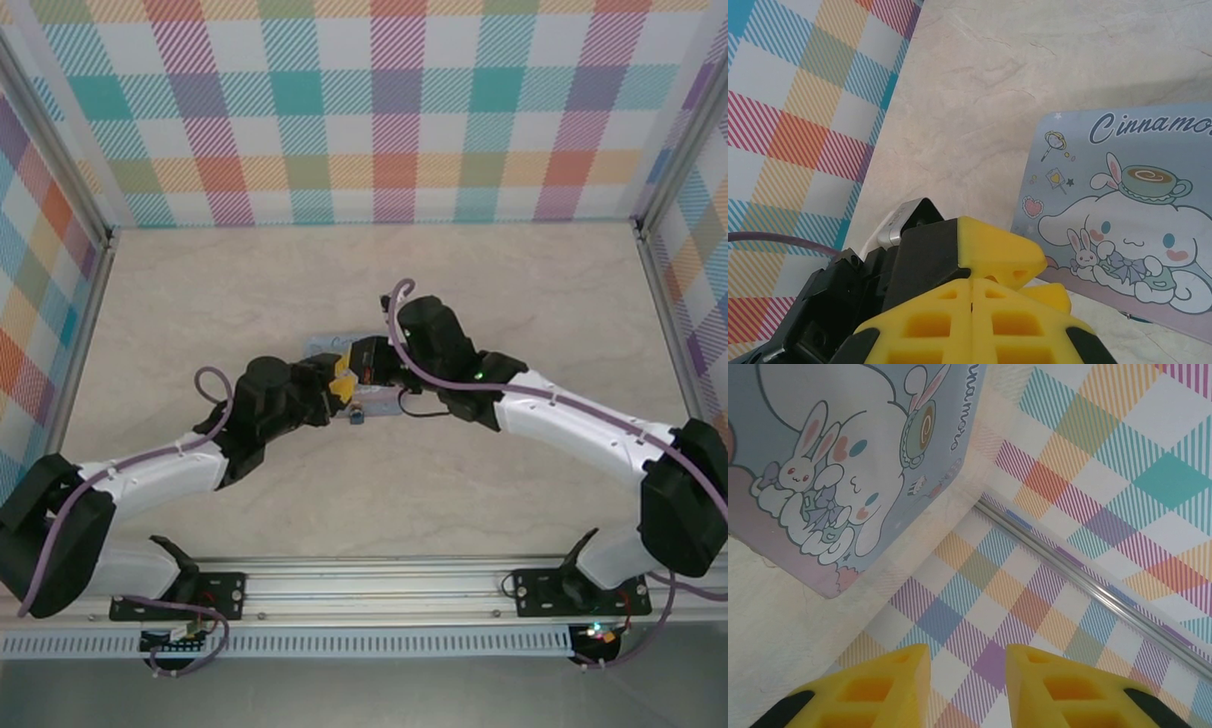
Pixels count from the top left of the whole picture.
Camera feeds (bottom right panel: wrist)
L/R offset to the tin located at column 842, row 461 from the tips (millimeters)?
Close to 42 millimeters left.
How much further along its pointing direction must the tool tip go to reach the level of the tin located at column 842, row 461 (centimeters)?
3.4 centimeters more.
